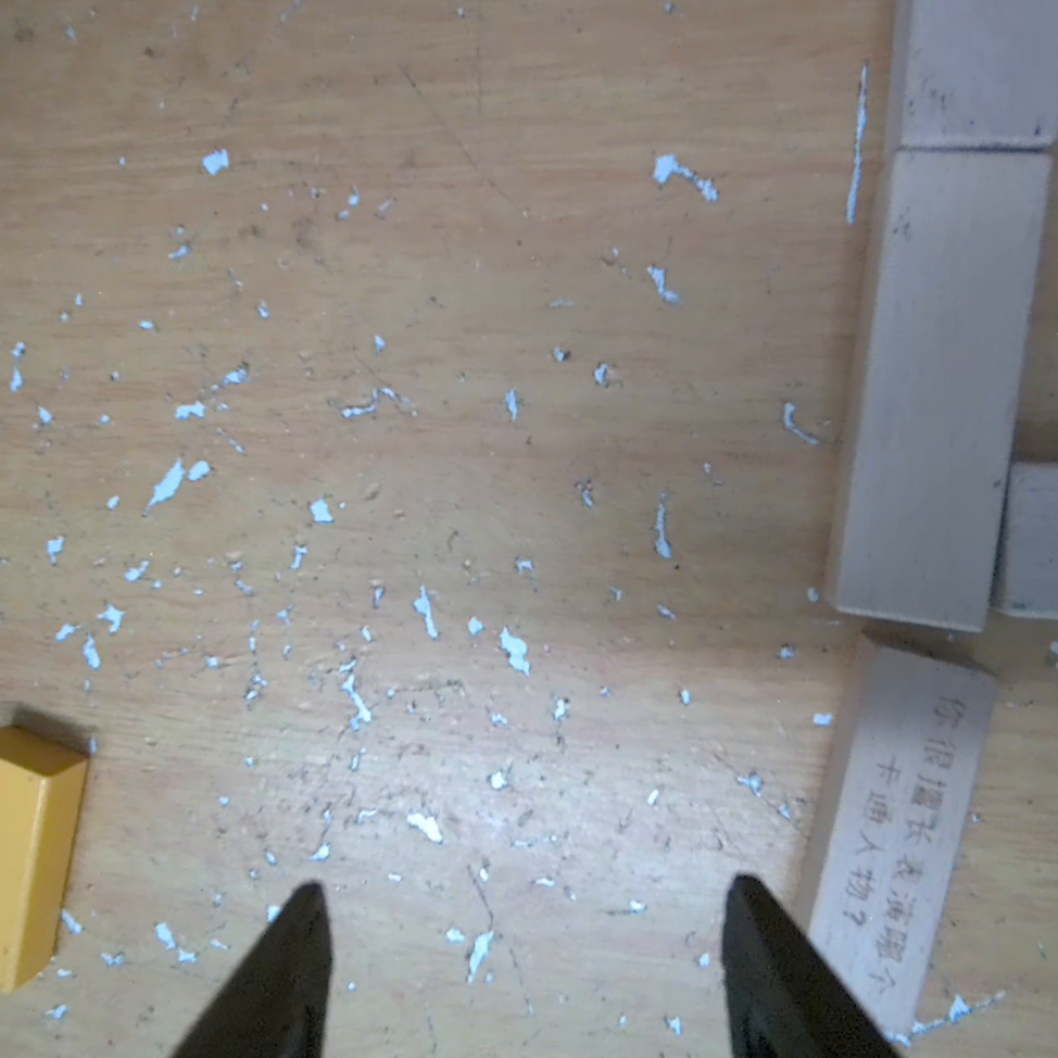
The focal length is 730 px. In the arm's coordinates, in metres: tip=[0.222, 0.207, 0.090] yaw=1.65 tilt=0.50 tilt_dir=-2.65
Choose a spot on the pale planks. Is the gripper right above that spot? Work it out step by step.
Pale planks: at (935, 391)
Where the gripper would land: (582, 725)
Offset right in the image: about 0.072 m
Offset up in the image: about 0.073 m
Image right, in the arm's axes = (cos(yaw), sin(yaw)) = (cos(1.65), sin(1.65)) = (-0.079, 0.997)
Image up, in the arm's axes = (-sin(yaw), cos(yaw)) = (-0.997, -0.079)
Move = offset right * image right + offset up * image up = 0.072 * (-0.079, 0.997) + 0.073 * (-0.997, -0.079) = (-0.078, 0.066) m
Target = tip + move = (0.222, 0.207) + (-0.078, 0.066) = (0.144, 0.273) m
Distance to move = sqrt((-0.078)^2 + 0.066^2) = 0.102 m
Lined up (within 0.02 m)? 0.102 >= 0.02, so no
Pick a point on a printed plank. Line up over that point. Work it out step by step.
Printed plank: at (899, 832)
Where the gripper would land: (582, 725)
Offset right in the image: about 0.067 m
Offset up in the image: about -0.012 m
Image right, in the arm's axes = (cos(yaw), sin(yaw)) = (cos(1.65), sin(1.65)) = (-0.079, 0.997)
Image up, in the arm's axes = (-sin(yaw), cos(yaw)) = (-0.997, -0.079)
Move = offset right * image right + offset up * image up = 0.067 * (-0.079, 0.997) + (-0.012) * (-0.997, -0.079) = (0.007, 0.068) m
Target = tip + move = (0.222, 0.207) + (0.007, 0.068) = (0.229, 0.275) m
Distance to move = sqrt(0.007^2 + 0.068^2) = 0.068 m
Lined up to begin with (within 0.02 m)? 0.068 >= 0.02, so no
